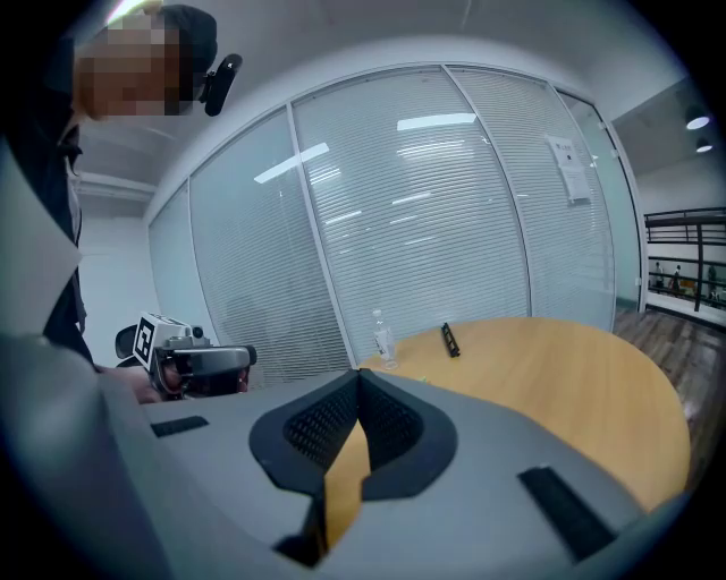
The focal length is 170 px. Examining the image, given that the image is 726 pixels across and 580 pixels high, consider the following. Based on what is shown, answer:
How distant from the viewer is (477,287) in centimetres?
80.3

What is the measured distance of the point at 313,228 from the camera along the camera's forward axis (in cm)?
88.6

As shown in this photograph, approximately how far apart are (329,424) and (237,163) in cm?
160.4

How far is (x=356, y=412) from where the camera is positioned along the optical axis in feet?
0.322

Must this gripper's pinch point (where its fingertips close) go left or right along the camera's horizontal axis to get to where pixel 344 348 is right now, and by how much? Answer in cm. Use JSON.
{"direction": "left", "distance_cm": 9.9}

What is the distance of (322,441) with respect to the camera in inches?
2.74

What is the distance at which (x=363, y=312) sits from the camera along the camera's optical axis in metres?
0.917

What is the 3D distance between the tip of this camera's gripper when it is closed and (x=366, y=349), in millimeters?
886

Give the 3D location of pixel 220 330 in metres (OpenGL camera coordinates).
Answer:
(-1.141, -0.337, -1.127)

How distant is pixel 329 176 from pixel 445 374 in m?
1.074

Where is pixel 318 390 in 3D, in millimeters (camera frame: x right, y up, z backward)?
(-23, -53, -79)

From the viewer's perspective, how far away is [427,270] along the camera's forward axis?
0.836 metres

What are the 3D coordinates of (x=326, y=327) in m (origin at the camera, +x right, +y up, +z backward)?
(-0.210, -0.229, -0.964)

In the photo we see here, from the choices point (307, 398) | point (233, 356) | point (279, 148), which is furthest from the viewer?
point (279, 148)

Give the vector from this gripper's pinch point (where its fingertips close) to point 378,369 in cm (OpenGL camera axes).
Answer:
(6.8, -26.3, -51.7)

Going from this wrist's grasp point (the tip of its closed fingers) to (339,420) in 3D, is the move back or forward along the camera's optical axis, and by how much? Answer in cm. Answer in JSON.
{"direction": "back", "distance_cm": 2.4}

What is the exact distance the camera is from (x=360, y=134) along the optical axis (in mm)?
791

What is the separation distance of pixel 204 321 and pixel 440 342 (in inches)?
69.08

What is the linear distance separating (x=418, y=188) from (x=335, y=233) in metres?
0.498

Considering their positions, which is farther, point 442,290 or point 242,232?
point 242,232

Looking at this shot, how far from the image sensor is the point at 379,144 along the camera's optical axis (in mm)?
784

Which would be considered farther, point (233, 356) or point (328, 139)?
point (328, 139)

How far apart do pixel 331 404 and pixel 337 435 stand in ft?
0.080

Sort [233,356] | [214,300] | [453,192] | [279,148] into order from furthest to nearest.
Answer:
[214,300]
[279,148]
[453,192]
[233,356]

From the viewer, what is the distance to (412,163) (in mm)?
774

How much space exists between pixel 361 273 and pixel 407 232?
1.044ft

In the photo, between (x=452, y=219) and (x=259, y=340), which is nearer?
(x=452, y=219)
